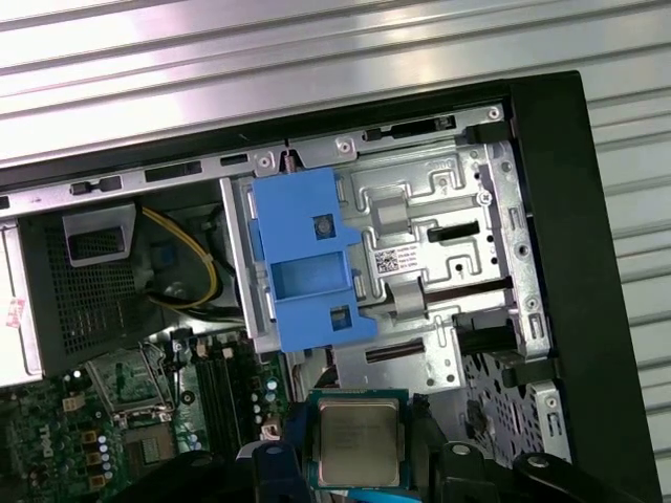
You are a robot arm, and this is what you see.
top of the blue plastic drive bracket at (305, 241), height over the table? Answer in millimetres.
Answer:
166
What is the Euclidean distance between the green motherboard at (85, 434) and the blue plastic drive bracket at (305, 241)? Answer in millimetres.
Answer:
280
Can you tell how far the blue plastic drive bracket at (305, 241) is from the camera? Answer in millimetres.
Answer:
192
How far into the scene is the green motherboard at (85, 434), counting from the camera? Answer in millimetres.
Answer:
333
